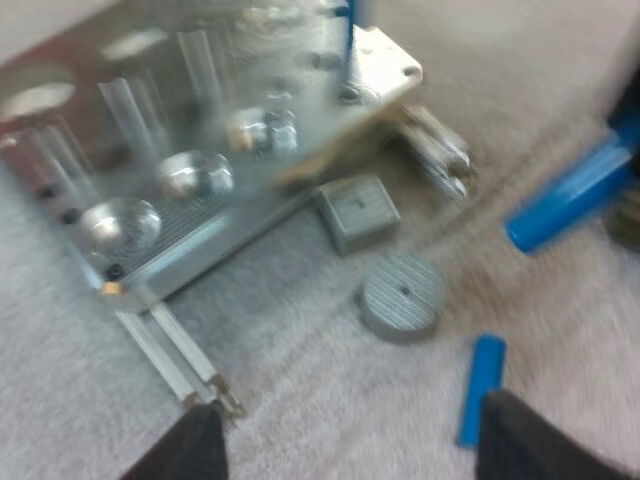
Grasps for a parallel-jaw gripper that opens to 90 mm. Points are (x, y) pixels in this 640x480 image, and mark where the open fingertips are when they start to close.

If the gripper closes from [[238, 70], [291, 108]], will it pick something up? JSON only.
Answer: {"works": false, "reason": "misses"}

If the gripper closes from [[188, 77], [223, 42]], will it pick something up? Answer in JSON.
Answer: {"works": true}

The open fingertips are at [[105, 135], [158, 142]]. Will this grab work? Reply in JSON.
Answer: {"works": false, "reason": "misses"}

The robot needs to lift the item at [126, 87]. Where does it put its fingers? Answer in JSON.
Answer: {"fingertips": [[109, 116], [171, 96]]}

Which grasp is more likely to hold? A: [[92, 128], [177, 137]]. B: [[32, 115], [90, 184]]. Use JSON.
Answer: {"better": "B", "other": "finger_hits_object"}

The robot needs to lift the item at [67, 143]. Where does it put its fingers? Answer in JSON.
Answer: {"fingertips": [[26, 168], [93, 134]]}

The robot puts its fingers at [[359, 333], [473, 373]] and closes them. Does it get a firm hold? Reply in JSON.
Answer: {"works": false, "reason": "slips"}

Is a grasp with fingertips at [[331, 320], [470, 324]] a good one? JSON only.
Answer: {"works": true}

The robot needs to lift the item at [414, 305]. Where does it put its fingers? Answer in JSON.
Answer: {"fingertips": [[346, 287], [456, 322]]}

